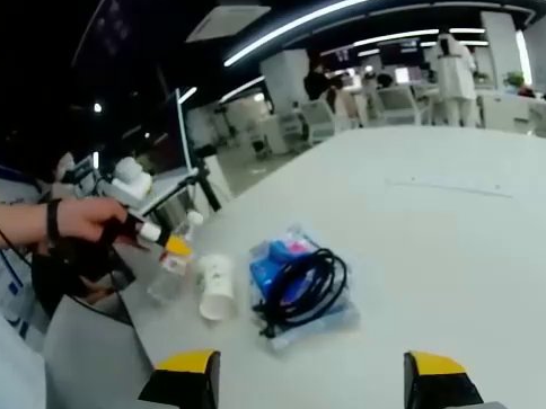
**Is the point at (425, 140) nearer than 30 cm to the camera or not?
(A) Yes (B) No**
B

**Is the point at (393, 60) nearer than 400 cm to the camera or not?
(A) No (B) Yes**
B

**Is the point at (225, 266) nearer than 20 cm to the camera or not?
(A) Yes (B) No**
B

**Is the point at (292, 45) nearer than 180 cm to the camera or not?
(A) Yes (B) No**
B

